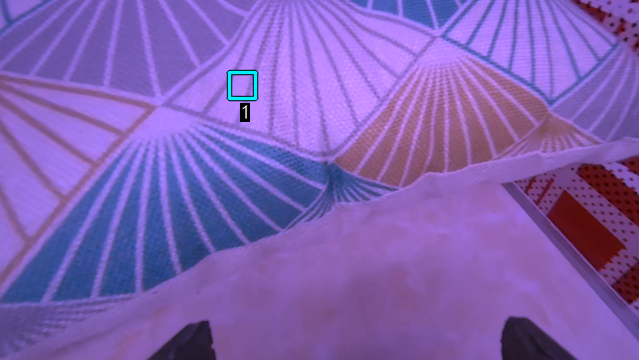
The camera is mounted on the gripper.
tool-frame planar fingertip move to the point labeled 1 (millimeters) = 44 left, 59 up
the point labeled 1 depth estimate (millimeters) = 127
